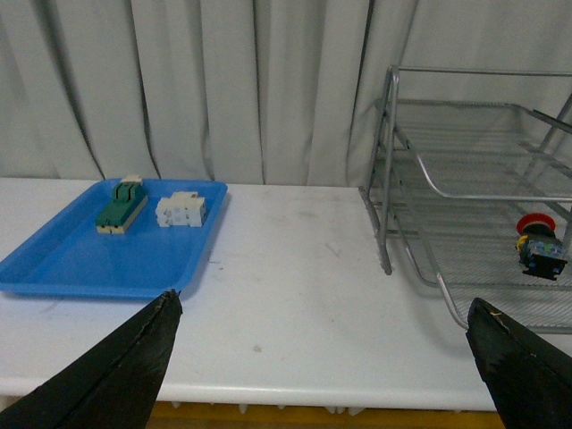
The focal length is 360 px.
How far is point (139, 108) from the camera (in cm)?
65.9
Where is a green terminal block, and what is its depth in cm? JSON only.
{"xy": [121, 206], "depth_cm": 60.9}
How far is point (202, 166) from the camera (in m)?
0.716
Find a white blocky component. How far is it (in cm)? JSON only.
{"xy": [180, 210], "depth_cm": 58.8}
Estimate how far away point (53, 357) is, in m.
0.385
